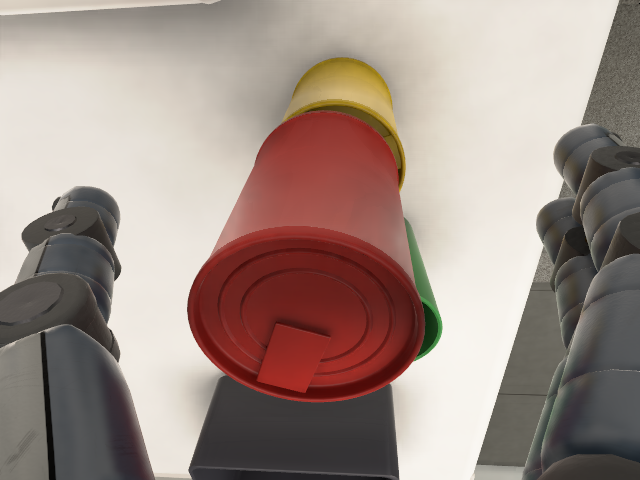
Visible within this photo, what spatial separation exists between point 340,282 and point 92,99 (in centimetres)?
20.6

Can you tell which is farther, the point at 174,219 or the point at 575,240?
the point at 174,219

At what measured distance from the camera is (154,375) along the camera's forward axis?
365 mm

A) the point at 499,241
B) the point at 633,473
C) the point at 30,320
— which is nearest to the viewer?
the point at 633,473

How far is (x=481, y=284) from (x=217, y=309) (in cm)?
22.4

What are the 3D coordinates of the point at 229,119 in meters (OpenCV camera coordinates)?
(-0.050, -0.066, 0.226)

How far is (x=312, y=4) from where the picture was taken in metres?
0.19

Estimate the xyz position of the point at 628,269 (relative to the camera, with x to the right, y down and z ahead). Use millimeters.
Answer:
(47, 5, 63)

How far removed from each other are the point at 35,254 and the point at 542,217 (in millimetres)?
139

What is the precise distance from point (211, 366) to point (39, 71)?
0.804ft

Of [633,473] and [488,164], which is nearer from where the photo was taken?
[633,473]

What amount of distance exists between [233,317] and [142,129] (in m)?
0.17

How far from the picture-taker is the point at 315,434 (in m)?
0.30

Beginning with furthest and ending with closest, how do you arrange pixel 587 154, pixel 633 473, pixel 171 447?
pixel 171 447 > pixel 587 154 > pixel 633 473

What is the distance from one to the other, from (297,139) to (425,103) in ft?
0.38

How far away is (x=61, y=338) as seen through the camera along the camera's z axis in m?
0.07

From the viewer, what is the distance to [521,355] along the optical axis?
1.64m

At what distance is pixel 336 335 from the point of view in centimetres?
10.2

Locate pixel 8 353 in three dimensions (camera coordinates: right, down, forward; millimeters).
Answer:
(-52, 19, 69)

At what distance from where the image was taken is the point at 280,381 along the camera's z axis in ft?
0.36

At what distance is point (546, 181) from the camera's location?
234mm

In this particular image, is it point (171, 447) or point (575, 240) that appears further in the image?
point (171, 447)

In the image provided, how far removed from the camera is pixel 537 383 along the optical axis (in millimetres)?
1729
